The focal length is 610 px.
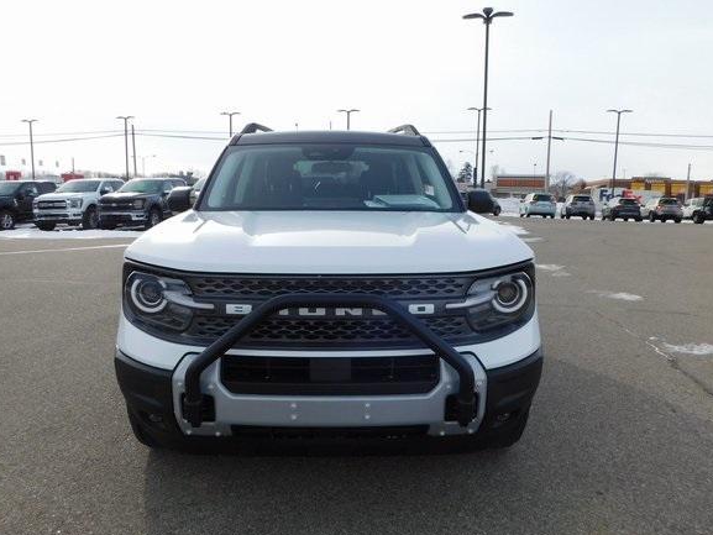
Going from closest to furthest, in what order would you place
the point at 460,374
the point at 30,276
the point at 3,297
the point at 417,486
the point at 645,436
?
the point at 460,374, the point at 417,486, the point at 645,436, the point at 3,297, the point at 30,276

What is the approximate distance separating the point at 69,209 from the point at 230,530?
1928 centimetres

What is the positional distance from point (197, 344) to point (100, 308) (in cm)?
500

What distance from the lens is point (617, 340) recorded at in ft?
18.9

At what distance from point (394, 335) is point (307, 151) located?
2.18 m

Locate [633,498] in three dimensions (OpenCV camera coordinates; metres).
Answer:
(1.31, 1.09, 2.89)

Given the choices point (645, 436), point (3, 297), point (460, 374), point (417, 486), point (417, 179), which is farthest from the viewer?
point (3, 297)

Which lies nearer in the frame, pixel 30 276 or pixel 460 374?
pixel 460 374

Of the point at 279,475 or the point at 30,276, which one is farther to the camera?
the point at 30,276

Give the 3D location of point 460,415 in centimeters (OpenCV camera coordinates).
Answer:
(41, 59, 243)

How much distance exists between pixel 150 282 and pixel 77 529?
3.59ft

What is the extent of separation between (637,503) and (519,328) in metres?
1.03

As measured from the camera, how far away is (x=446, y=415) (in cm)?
245

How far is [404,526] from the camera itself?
8.53 feet

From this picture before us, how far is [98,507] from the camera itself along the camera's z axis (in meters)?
2.72

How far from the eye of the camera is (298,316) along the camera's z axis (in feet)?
8.05

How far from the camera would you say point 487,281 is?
2616 mm

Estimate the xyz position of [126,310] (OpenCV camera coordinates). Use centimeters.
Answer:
(-103, 19, 269)

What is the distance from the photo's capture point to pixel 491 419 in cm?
254

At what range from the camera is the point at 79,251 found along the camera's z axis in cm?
1309

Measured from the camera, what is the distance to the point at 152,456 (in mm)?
3189

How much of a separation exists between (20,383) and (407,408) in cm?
328
